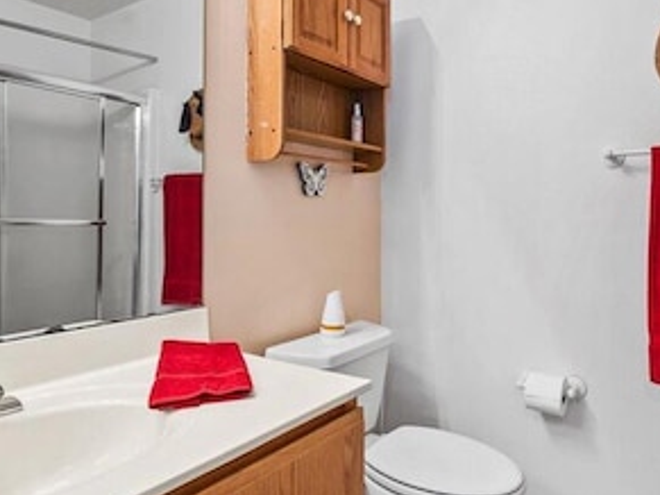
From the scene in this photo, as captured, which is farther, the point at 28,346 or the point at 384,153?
the point at 384,153

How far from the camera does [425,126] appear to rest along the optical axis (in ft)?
6.25

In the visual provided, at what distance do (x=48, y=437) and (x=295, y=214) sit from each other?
901 millimetres

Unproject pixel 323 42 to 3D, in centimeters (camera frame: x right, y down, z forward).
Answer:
(0, -60, 153)

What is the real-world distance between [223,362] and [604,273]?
3.75 feet

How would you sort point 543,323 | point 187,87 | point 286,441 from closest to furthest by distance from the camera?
point 286,441 → point 187,87 → point 543,323

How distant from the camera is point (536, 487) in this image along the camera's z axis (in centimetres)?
170

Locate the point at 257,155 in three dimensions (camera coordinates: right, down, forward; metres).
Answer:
(-0.18, -0.26, 1.51)

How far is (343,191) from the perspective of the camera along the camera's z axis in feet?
6.15

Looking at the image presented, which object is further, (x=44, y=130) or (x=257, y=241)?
(x=257, y=241)

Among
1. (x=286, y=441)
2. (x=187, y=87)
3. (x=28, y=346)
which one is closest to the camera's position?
(x=286, y=441)

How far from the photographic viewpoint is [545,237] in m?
1.64

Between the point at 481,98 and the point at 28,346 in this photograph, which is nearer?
the point at 28,346

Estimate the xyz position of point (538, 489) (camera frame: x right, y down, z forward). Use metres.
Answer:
(0.71, 0.80, 1.69)

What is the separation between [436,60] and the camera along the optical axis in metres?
1.86

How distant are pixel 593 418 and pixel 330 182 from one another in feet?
3.76

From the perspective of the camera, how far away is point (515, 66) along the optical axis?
1.68m

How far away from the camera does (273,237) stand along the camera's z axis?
162 cm

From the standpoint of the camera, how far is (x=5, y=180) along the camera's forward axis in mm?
1101

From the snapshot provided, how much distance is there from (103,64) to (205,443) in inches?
34.0

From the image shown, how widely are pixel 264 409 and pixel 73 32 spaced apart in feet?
2.88

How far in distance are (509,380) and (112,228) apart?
4.26ft

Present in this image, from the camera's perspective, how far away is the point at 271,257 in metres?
1.61
